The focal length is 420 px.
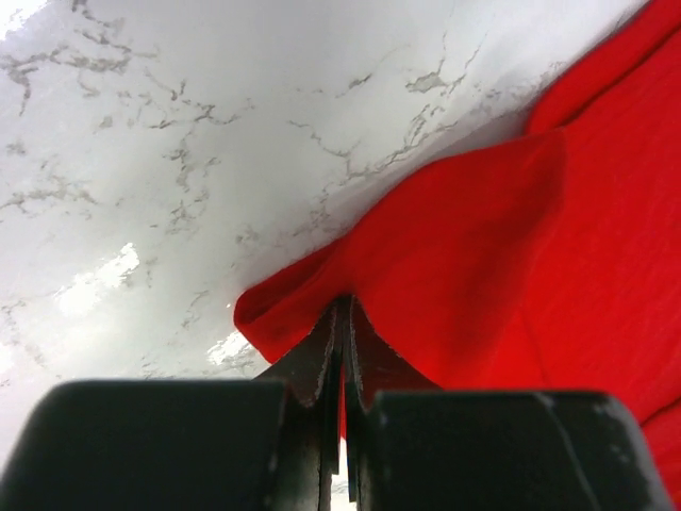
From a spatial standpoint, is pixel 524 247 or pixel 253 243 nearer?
pixel 253 243

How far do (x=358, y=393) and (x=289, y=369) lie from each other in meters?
0.020

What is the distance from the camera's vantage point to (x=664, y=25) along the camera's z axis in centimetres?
14.1

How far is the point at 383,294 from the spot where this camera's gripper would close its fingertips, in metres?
0.016

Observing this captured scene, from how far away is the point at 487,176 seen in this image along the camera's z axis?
0.142 metres

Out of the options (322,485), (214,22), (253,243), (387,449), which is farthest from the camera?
(253,243)

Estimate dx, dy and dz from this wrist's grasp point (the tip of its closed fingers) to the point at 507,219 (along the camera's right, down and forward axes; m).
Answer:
(0.060, -0.032, 0.002)

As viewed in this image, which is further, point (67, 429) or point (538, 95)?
point (538, 95)

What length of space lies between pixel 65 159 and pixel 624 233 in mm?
217

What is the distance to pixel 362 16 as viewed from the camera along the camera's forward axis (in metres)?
0.105

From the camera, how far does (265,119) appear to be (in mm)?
109

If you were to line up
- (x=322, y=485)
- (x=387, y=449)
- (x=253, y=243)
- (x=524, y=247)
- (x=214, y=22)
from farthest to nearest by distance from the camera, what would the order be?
(x=524, y=247)
(x=253, y=243)
(x=214, y=22)
(x=322, y=485)
(x=387, y=449)

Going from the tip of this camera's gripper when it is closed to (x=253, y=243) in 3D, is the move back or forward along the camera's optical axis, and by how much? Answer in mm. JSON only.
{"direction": "back", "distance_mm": 23}

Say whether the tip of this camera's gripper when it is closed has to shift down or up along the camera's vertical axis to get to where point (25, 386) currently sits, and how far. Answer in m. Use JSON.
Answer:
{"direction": "down", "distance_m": 0.020}

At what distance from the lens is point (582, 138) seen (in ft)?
0.500

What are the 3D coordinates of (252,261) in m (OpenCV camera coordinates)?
(-0.029, 0.001, 0.130)

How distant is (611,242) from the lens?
7.56 inches

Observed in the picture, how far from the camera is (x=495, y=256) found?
0.158m

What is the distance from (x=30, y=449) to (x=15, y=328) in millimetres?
104

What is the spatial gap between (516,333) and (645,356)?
0.445 ft

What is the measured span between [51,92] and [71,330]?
0.065 m

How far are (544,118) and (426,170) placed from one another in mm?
47

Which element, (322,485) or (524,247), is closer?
(322,485)

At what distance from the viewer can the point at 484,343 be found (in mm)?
177

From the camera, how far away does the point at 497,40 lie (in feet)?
0.405

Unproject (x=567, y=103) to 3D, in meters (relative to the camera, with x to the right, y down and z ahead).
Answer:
(0.077, -0.053, 0.143)

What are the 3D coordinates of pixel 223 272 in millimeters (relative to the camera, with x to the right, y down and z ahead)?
(-38, 5, 128)
